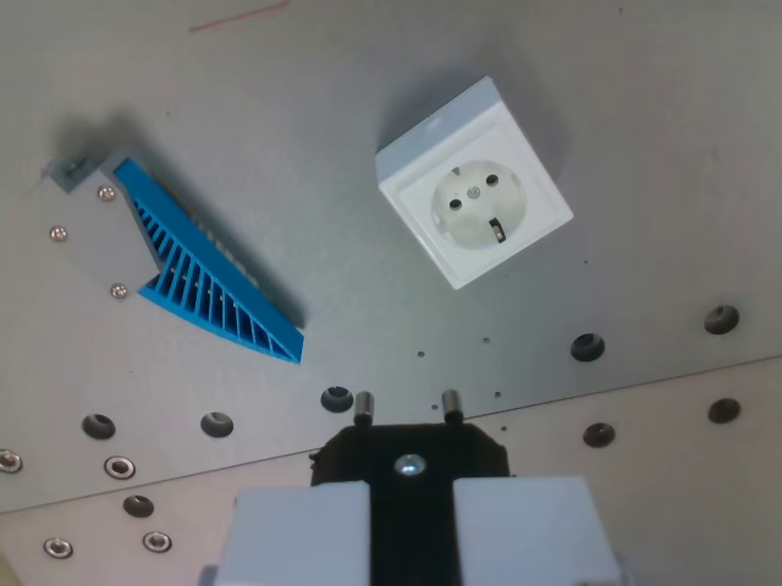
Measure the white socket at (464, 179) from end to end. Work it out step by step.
Actual size ≈ 7.0 cm
Endpoints: (427, 120), (511, 254)
Apparent size = √((511 - 427)² + (254 - 120)²) = 158 px
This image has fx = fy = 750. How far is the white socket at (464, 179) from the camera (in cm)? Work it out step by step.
Distance = focal length × actual size / apparent size = 750 × 7.0 / 158 = 33.2 cm
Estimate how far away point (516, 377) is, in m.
0.40
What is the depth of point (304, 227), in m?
0.36
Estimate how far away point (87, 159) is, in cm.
34.4
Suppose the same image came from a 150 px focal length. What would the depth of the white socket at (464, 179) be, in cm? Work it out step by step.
Distance = focal length × actual size / apparent size = 150 × 7.0 / 158 = 6.6 cm
